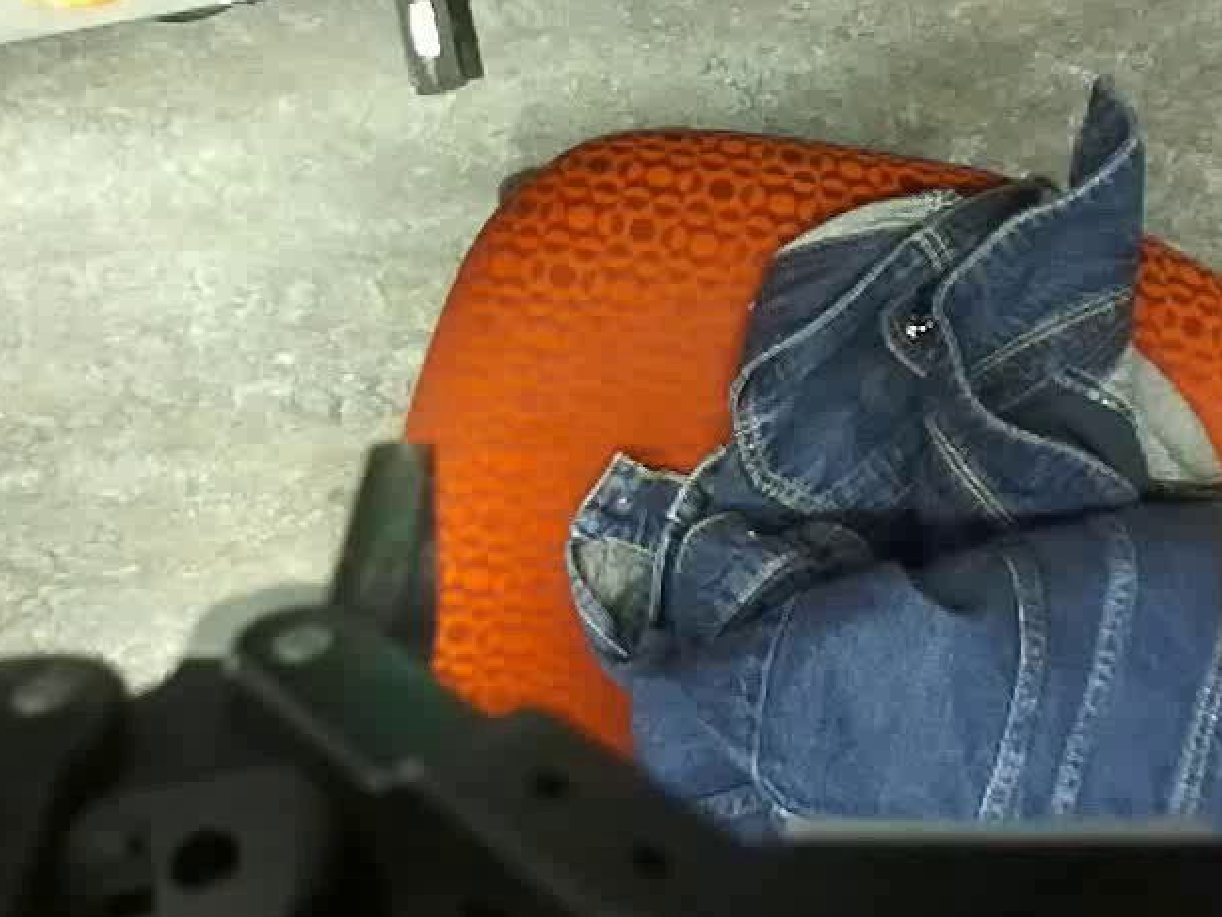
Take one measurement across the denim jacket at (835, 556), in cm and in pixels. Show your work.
True size ≈ 26.3 cm
Edge pixels: (583, 625), (1144, 473)
Size in pixels = √((1144 - 583)² + (625 - 473)²) = 581 px
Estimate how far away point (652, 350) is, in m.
0.708
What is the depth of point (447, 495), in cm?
72.4
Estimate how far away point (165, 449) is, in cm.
130.1
